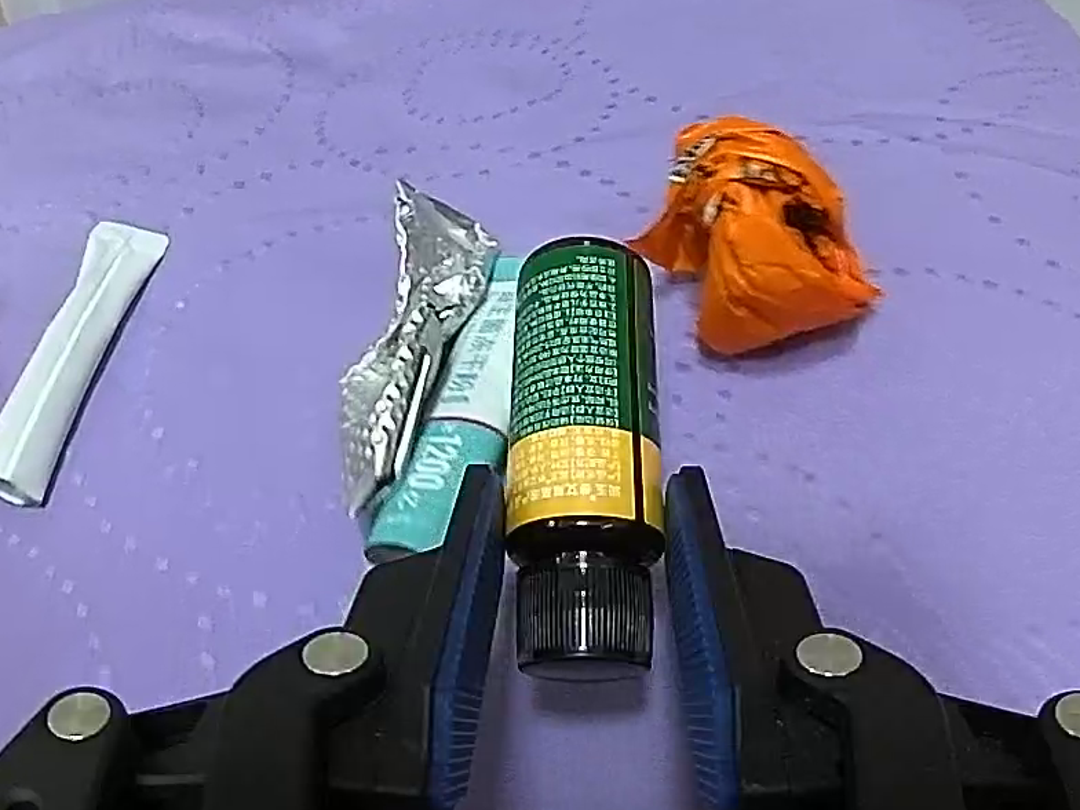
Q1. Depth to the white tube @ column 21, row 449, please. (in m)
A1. 0.163 meters.

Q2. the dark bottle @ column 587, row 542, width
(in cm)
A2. 2.2 centimeters.

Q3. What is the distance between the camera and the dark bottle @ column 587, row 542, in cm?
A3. 11.4 centimeters.

